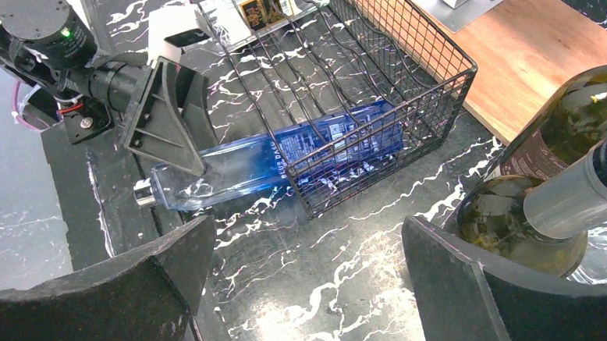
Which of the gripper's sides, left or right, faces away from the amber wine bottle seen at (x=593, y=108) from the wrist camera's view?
Left.
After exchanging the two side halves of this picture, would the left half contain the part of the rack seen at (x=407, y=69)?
Yes.
